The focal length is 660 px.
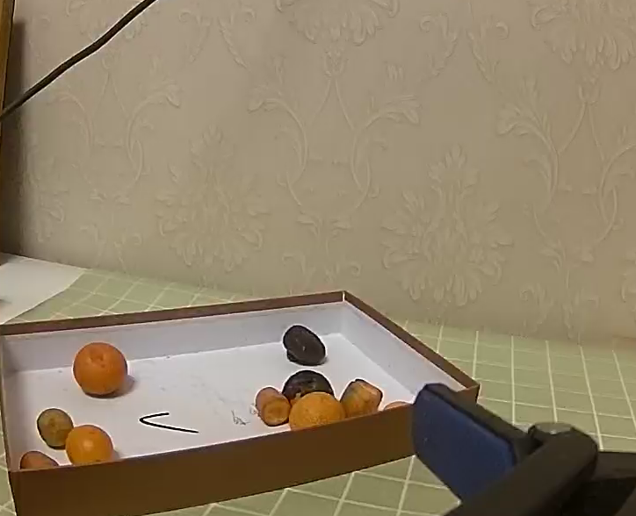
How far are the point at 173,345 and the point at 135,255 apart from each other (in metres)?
0.240

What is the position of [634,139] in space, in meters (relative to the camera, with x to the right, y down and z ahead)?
(0.335, -0.118, 0.621)

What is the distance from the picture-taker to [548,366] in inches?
24.09

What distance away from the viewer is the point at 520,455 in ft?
0.343

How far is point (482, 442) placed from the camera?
0.116m

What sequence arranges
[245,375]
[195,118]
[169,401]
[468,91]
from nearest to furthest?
[169,401], [245,375], [468,91], [195,118]

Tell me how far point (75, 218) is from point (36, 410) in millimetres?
378

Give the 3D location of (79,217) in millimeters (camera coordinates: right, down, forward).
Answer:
(-299, -51, 787)

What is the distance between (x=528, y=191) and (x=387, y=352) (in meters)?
0.232

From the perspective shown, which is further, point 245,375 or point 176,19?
point 176,19

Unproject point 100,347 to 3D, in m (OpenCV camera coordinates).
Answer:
(-0.171, 0.072, 0.496)

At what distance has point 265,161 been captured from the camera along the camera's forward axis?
716 mm

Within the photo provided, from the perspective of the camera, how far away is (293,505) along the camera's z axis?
0.401 meters

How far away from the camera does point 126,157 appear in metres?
0.752

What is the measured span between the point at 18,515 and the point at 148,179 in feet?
1.600

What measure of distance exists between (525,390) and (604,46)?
13.70 inches

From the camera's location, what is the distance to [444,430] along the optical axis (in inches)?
5.15

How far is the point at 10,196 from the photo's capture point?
80.4 centimetres

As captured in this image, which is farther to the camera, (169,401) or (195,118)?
(195,118)

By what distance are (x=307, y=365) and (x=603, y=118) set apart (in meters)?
0.389

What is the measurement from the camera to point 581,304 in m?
0.677

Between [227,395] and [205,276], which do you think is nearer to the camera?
[227,395]

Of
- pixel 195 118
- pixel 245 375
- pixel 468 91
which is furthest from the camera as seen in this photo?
pixel 195 118
